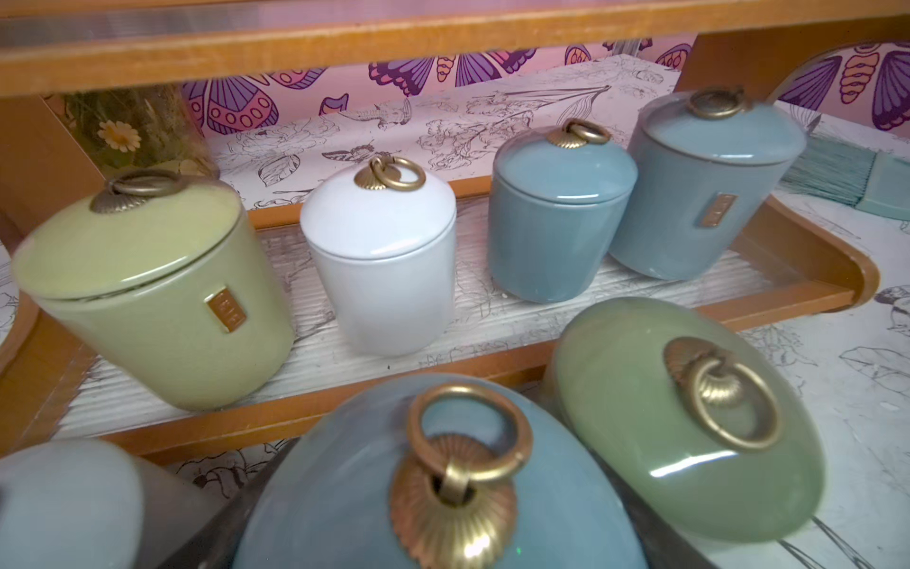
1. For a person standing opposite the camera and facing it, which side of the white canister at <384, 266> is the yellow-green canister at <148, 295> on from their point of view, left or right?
right
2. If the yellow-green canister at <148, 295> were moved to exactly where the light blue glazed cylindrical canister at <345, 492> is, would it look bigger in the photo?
yes
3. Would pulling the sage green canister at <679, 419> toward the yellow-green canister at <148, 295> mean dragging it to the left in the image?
yes
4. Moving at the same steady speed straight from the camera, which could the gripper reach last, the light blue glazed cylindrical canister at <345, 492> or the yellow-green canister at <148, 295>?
the yellow-green canister
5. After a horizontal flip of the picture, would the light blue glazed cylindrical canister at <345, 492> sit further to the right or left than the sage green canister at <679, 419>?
right
